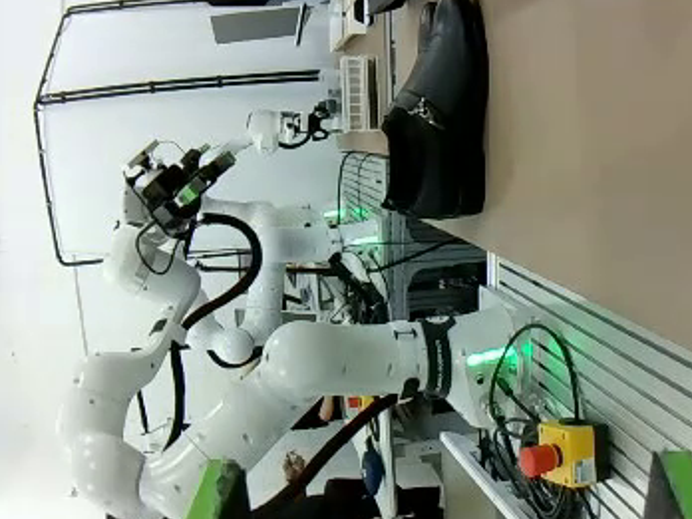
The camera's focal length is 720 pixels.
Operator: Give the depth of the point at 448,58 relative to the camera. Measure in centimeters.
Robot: about 77.9 centimeters
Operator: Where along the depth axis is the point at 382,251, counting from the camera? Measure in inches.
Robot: about 88.1 inches
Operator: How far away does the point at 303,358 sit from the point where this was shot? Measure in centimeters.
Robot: about 102.5 centimeters
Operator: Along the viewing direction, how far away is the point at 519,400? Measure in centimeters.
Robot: about 104.5 centimeters
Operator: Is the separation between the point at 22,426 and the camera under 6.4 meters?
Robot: yep
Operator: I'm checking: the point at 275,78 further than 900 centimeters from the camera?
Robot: nope
